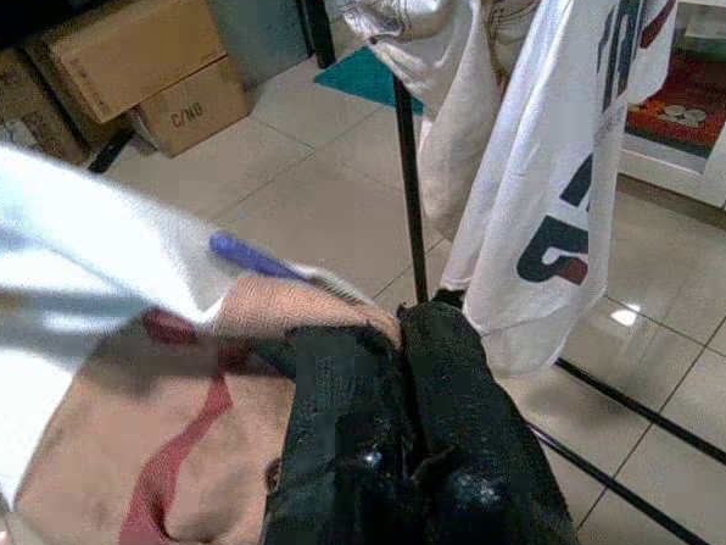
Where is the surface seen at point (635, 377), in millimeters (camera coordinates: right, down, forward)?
(485, 187, 868)

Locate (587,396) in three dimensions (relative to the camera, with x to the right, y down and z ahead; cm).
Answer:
(39.6, 21.9, 85.8)

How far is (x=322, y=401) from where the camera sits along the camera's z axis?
0.212ft

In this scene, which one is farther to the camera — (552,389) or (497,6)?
(552,389)

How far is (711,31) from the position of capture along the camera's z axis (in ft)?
2.79

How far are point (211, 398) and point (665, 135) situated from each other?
1.20m

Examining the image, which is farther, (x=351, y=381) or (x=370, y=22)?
(x=370, y=22)

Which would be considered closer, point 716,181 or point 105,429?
point 105,429

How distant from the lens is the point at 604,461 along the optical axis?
2.574 ft

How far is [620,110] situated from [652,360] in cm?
57.6

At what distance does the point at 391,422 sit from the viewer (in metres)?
0.06

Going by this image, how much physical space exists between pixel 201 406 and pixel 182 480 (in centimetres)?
1.8

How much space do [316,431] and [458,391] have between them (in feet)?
0.07

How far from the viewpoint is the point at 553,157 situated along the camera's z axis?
0.33m

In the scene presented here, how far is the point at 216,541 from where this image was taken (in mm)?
114

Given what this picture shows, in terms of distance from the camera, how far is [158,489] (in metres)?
0.12

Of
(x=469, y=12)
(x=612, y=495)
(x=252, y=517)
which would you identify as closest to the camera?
(x=252, y=517)

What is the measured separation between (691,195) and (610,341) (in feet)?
1.22

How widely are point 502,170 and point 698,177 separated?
87.4 centimetres

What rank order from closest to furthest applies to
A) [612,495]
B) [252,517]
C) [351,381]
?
[351,381], [252,517], [612,495]

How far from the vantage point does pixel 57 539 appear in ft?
0.47

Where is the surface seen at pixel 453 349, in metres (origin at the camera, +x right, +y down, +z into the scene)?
(0.014, 0.012, 0.077)

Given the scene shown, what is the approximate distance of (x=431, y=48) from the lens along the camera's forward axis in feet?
1.27
